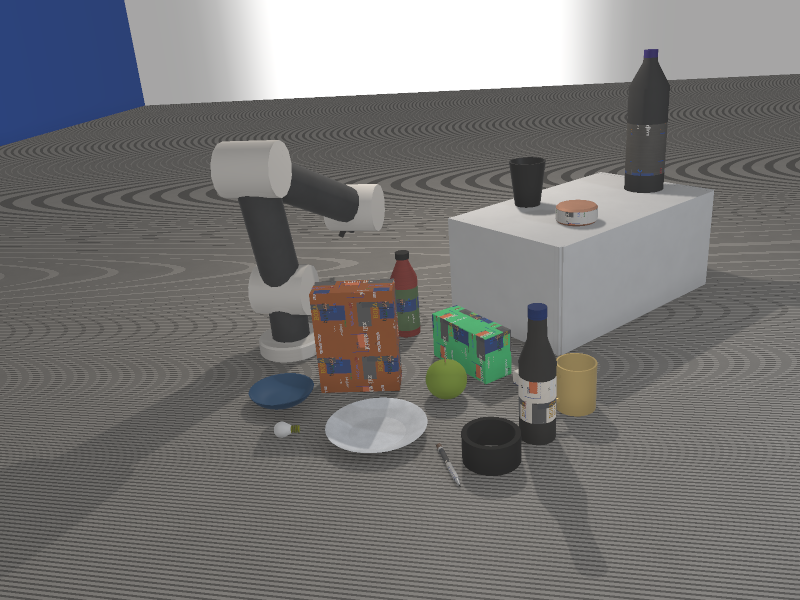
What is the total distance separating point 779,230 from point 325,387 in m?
1.440

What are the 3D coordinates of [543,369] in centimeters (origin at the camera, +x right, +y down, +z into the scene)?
(22.2, 10.7, 113.2)

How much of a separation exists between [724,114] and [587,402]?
3.154m

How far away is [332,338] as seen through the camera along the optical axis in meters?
1.349

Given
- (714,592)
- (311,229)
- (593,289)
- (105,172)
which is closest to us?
(714,592)

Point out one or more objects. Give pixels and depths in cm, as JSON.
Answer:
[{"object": "bottle", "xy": [537, 381], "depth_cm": 114.1}, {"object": "pen", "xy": [448, 464], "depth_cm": 114.0}]

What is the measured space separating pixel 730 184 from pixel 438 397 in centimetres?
174.3

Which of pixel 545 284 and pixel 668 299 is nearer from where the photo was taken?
pixel 545 284

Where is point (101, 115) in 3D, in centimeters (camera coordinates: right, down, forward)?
(-230.0, -142.2, 565.3)

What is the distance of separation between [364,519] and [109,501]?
0.405 metres

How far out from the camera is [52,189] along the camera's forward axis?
330.9 centimetres

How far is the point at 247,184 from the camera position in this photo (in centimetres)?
133.1

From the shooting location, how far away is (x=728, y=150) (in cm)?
305.5

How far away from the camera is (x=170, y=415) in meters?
1.358

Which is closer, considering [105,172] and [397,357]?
[397,357]

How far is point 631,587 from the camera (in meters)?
0.893

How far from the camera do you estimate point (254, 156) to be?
1316 millimetres

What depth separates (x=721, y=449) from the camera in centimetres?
113.9
